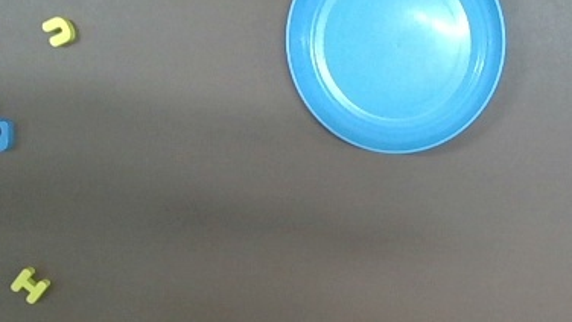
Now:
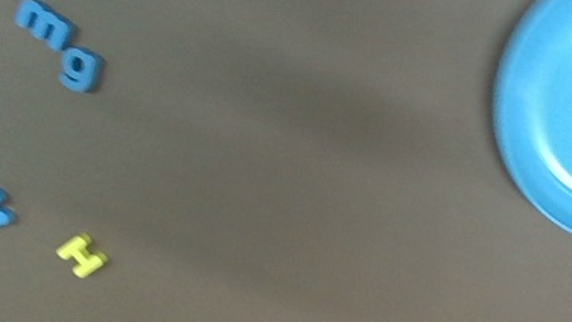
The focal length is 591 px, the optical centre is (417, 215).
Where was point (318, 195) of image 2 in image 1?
[194, 181]
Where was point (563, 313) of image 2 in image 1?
[399, 223]
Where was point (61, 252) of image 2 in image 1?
[13, 286]
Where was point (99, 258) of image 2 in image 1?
[44, 283]
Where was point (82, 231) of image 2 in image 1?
[27, 264]
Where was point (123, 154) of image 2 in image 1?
[45, 191]
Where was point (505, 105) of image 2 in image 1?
[296, 71]
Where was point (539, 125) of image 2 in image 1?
[328, 81]
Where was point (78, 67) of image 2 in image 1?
out of view
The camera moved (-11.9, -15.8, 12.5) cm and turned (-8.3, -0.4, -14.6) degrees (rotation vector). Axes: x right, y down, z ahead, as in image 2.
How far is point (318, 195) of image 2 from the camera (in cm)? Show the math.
Match in image 1: (194, 181)
Lens distortion: small
Corrected for the turn = (194, 181) rotated by (8.3, 0.4, 14.6) degrees = (220, 38)
Shift in y = 38 − 195 = -157 px
Pixels from centre = 38 − 215 = -177 px
Depth = (focal length × move down − pixels from centre × move ahead) ÷ shift = (591 × (-15.8) − (-177) × 12.5) ÷ (-157) = (-9337.8 − (-2212.5)) ÷ (-157) = -7125.3 ÷ (-157) = 45.4 cm
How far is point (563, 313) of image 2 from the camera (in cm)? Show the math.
Match in image 1: (399, 223)
Lens distortion: small
Corrected for the turn = (399, 223) rotated by (8.3, 0.4, 14.6) degrees = (412, 134)
Shift in y = 134 − 313 = -179 px
Pixels from centre = 134 − 215 = -81 px
Depth = (focal length × move down − pixels from centre × move ahead) ÷ shift = (591 × (-15.8) − (-81) × 12.5) ÷ (-179) = (-9337.8 − (-1012.5)) ÷ (-179) = -8325.3 ÷ (-179) = 46.5 cm
